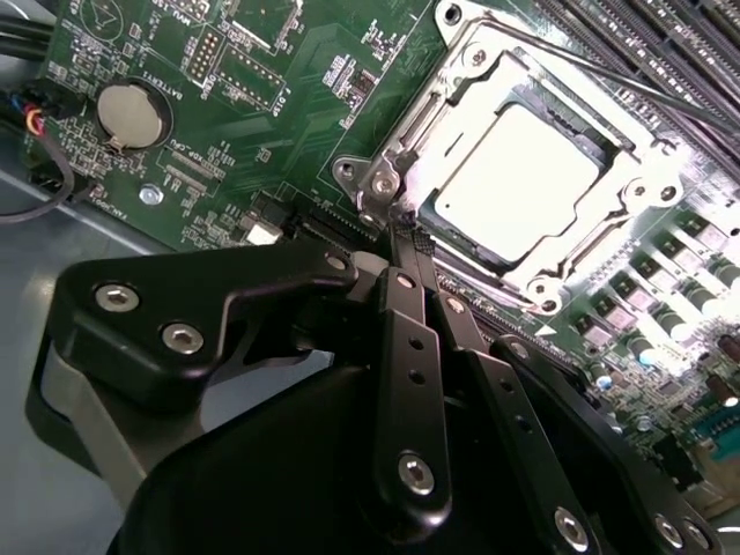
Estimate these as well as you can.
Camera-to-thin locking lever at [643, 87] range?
13.7 centimeters.

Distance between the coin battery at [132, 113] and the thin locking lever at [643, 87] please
15.7 centimeters.

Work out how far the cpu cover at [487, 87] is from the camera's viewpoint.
13.4 centimeters.

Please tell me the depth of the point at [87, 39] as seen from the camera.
13.7 centimeters.

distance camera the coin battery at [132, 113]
14.2 centimeters.

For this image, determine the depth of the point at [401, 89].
14.1 centimeters.

